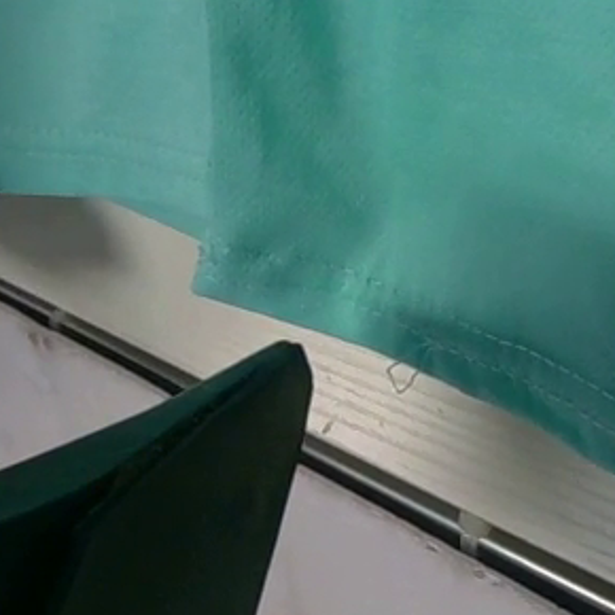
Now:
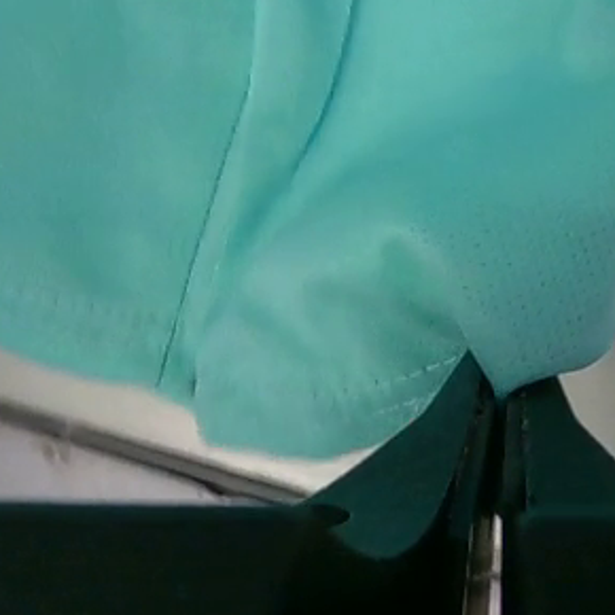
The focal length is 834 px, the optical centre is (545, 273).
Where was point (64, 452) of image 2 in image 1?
[49, 339]
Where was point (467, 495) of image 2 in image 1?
on the gripper
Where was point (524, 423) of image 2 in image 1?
on the gripper
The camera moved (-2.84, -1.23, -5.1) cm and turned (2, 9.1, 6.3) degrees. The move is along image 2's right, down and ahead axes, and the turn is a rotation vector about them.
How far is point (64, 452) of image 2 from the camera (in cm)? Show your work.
Same point in image 1: (49, 339)
Lens distortion: too large to triangulate
Estimated depth ≈ 28.8 cm
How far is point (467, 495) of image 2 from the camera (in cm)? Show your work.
Same point in image 1: it moves with the camera, so can't triangulate
Estimated depth ≈ 8.3 cm
